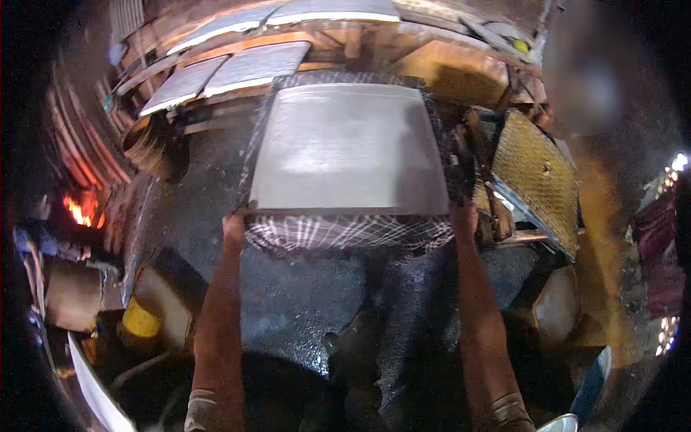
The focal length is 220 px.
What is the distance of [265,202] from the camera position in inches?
20.95

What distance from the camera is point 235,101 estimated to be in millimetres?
1445

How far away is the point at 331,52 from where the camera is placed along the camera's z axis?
42.40 inches

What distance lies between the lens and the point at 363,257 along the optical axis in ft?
3.767

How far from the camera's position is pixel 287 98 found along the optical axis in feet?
2.128

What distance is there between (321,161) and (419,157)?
267 millimetres

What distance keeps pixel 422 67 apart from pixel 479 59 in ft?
1.564

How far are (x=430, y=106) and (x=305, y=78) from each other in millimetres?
437

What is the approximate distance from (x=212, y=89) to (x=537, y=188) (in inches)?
58.18

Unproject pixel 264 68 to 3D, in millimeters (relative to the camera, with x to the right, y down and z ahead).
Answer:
(-451, -760, 871)

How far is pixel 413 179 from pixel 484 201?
1.100 ft

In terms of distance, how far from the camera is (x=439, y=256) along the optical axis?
1163 mm

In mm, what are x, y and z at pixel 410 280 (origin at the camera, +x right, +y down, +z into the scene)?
(311, 341, 1153)

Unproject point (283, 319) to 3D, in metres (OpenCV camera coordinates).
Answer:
(-0.370, 0.540, 1.058)

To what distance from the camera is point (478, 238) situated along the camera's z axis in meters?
0.768

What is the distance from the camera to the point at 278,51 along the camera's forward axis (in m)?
0.976

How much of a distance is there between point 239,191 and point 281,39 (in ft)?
4.129

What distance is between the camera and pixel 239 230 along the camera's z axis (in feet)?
1.487
